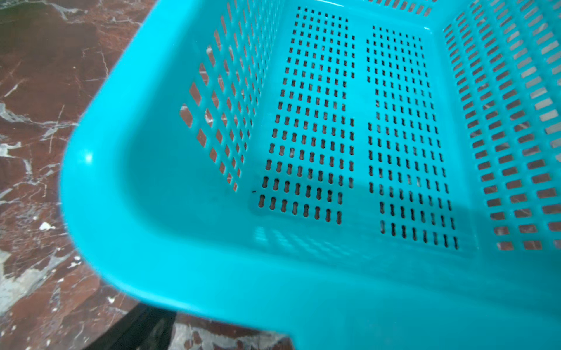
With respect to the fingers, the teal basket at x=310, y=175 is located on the right.
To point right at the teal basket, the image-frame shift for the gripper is up.
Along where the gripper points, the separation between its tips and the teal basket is 84 mm.
